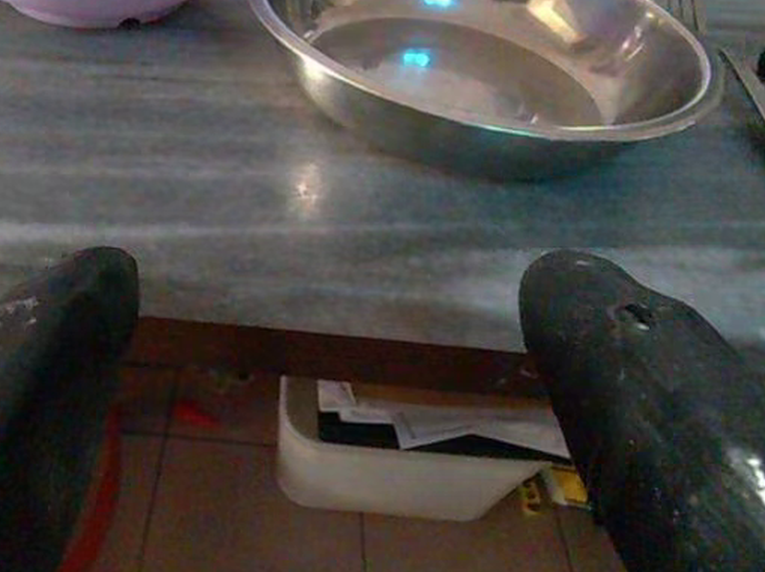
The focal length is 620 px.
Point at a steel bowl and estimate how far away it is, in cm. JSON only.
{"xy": [484, 38], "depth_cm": 24.4}
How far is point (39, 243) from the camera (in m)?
0.14
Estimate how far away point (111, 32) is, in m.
0.22
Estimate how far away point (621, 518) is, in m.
0.07
